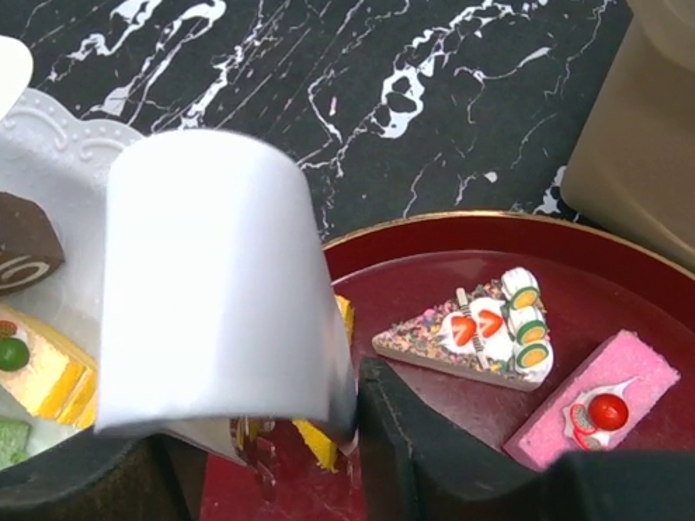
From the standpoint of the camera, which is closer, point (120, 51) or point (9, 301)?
point (9, 301)

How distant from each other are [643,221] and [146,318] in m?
0.23

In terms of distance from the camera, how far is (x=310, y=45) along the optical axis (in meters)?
0.34

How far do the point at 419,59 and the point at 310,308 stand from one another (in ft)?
0.84

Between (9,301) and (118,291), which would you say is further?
(9,301)

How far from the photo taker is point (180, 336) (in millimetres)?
92

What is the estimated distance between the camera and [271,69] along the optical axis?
34.0 cm

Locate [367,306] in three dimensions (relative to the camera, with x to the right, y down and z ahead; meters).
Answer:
(0.009, 0.022, 0.285)

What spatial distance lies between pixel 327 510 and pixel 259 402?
19.0 centimetres

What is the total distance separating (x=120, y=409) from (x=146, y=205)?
0.108ft

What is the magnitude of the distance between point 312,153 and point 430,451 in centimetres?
25.4

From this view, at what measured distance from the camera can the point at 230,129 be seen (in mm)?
331

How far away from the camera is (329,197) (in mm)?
314

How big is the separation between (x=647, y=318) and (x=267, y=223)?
23.0 cm

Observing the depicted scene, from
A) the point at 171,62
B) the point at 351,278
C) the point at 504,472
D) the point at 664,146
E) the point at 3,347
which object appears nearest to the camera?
the point at 504,472

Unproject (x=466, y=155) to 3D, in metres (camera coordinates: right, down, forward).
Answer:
(0.060, -0.053, 0.315)

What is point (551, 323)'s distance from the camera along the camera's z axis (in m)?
0.28

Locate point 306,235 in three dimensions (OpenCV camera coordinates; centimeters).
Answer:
(-0.7, -0.4, 11.1)

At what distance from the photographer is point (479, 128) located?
31.9 centimetres

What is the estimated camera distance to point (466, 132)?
0.32m

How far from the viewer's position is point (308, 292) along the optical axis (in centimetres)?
10.8

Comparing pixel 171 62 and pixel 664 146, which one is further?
pixel 171 62

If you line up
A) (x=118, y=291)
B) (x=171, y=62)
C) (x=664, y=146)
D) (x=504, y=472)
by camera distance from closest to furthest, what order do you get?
1. (x=504, y=472)
2. (x=118, y=291)
3. (x=664, y=146)
4. (x=171, y=62)
